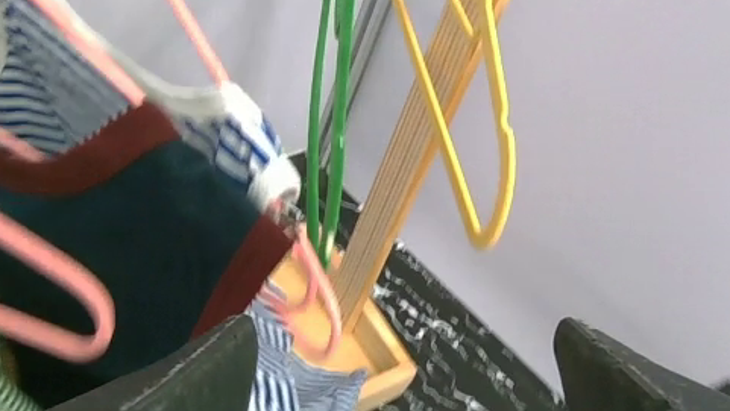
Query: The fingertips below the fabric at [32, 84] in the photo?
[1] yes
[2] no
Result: 1
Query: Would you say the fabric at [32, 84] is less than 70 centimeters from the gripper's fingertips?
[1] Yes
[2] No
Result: 1
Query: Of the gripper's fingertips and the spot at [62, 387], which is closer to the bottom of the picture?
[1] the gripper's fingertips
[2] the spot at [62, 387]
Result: 2
